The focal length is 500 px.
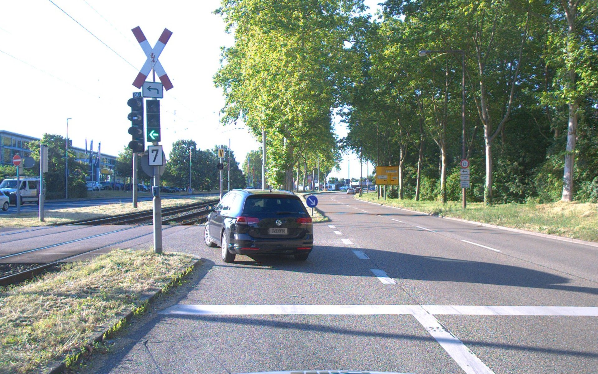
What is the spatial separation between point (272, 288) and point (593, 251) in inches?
395

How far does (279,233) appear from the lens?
9526mm

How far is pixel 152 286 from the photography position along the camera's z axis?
23.6 ft

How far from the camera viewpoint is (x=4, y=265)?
32.6 feet

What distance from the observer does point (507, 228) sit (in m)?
21.8

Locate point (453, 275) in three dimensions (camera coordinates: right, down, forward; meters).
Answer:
(2.75, 1.59, 9.21)

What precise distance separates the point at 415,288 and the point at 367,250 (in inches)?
192

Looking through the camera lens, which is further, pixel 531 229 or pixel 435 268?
pixel 531 229

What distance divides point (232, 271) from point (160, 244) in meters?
4.97

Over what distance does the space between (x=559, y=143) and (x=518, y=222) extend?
41.0ft

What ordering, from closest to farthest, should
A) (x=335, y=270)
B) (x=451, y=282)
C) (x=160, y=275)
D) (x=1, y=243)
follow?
(x=160, y=275) → (x=451, y=282) → (x=335, y=270) → (x=1, y=243)

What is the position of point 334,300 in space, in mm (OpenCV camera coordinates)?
(416, 1532, 6915)

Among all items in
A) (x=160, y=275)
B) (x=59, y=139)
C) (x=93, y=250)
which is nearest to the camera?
(x=160, y=275)

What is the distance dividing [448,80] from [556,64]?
2246 cm

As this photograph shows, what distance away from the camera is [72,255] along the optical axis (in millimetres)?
11246

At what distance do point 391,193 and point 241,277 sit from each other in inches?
2765

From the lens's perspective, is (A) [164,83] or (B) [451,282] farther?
(A) [164,83]

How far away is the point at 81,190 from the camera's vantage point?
233 ft

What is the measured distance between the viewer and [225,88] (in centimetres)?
5608

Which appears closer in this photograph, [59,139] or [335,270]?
[335,270]

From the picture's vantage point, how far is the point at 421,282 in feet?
27.5

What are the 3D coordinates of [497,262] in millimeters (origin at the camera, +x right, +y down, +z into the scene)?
(4212, 1625, 10940)

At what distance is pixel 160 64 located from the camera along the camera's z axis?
10.3 metres
